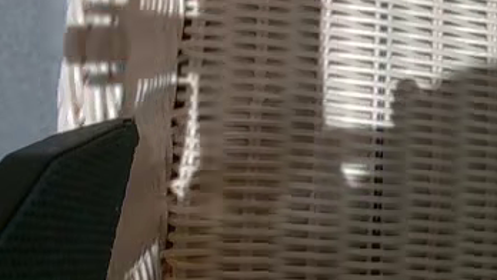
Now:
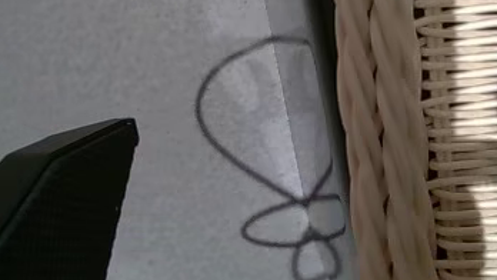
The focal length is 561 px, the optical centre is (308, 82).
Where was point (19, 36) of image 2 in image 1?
out of view
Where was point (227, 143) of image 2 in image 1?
hidden
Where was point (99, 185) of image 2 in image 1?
on the gripper
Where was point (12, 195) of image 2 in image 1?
on the gripper
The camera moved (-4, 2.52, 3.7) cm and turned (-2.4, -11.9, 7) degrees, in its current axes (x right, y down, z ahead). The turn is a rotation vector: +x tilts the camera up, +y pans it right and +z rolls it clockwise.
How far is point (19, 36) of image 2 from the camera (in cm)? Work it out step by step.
In image 1: out of view, so can't triangulate
Depth ≈ 56.1 cm
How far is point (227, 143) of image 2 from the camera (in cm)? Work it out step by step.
In image 1: hidden, so can't triangulate
Depth ≈ 54.0 cm
